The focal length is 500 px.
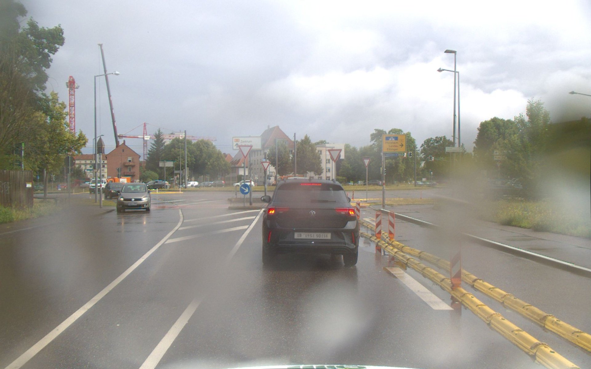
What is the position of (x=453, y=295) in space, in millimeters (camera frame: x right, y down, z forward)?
(2137, 1523, 6928)

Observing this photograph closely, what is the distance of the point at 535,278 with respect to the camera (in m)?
7.98

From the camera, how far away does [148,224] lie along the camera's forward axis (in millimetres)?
28299

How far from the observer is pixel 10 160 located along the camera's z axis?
2117cm

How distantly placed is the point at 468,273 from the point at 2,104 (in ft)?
71.1

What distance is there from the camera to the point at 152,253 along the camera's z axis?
35.2 ft

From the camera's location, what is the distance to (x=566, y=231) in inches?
530

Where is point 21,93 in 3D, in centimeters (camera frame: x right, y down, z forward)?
(-1336, -403, 2384)

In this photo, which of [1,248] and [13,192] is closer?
[1,248]

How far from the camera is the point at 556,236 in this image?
42.3ft

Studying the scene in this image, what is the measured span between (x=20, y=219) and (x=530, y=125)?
93.7ft

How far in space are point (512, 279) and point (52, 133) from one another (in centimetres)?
4180

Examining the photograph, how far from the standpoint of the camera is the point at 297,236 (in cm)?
851

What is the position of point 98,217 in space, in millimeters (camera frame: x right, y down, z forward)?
(-9868, 1678, 24344)

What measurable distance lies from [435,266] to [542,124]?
83.3 feet

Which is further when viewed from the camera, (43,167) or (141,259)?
(43,167)

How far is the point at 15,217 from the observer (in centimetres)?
2020

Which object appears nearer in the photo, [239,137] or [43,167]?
[239,137]

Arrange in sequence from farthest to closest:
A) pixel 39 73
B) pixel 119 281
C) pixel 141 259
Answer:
1. pixel 39 73
2. pixel 141 259
3. pixel 119 281

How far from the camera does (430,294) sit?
6.96 metres

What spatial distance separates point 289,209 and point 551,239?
24.3 feet

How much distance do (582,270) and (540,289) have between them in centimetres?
225

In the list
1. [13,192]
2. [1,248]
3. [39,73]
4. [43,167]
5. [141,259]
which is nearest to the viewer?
[141,259]
